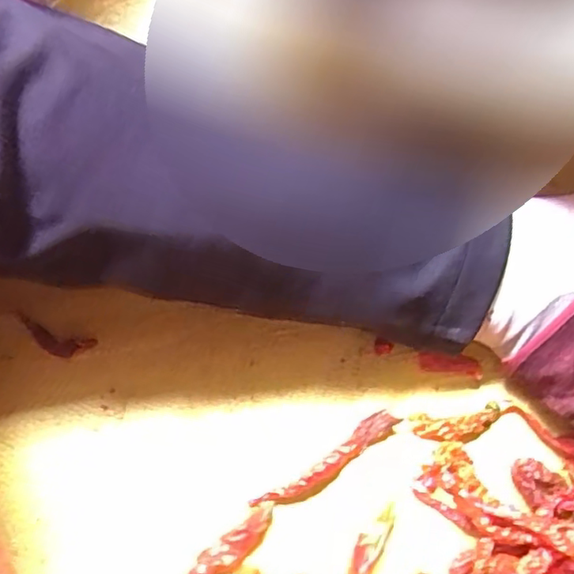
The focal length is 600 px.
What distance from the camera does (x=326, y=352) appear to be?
34.9 centimetres

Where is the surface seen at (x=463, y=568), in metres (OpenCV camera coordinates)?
(0.092, 0.146, 0.310)

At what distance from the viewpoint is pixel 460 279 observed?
296 millimetres

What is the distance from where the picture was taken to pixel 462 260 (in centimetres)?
29.1

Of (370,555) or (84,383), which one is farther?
(84,383)

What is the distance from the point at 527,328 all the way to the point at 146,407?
0.703ft

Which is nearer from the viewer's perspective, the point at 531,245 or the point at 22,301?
the point at 531,245

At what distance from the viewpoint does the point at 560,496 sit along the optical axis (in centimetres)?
31.5

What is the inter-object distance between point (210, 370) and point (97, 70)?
0.566 feet

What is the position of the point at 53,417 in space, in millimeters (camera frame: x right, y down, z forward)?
(-131, 73, 336)

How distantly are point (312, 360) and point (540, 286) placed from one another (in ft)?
0.426

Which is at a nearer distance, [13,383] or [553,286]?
[553,286]

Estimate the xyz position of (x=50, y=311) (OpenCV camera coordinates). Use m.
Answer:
(-0.137, 0.014, 0.350)

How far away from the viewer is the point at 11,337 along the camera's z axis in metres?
0.345

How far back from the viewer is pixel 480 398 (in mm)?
343

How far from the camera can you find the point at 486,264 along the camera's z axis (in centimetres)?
29.5

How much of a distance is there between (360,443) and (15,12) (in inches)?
10.51

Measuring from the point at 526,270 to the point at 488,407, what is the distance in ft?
0.275

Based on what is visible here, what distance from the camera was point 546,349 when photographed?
12.18 inches

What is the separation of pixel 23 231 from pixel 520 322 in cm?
24.3

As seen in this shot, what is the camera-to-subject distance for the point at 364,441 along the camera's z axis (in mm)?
335
